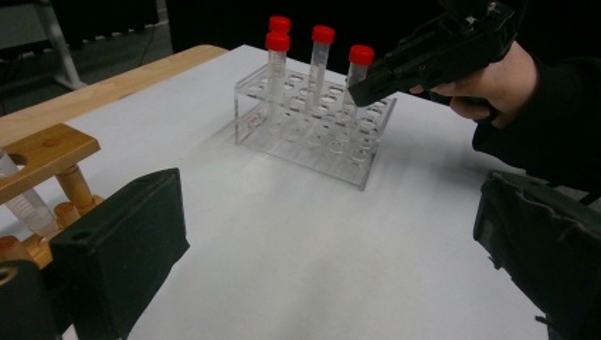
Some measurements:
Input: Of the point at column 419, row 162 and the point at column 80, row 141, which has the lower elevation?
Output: The point at column 419, row 162.
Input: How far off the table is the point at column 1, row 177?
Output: 86mm.
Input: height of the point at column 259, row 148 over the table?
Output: 0mm.
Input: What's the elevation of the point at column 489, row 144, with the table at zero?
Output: 52mm.
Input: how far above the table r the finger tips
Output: 137mm.
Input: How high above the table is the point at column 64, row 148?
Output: 86mm.
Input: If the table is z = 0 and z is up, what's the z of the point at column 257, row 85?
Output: 68mm.
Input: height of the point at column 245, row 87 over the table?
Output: 70mm.
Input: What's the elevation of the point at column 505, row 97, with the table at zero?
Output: 108mm.
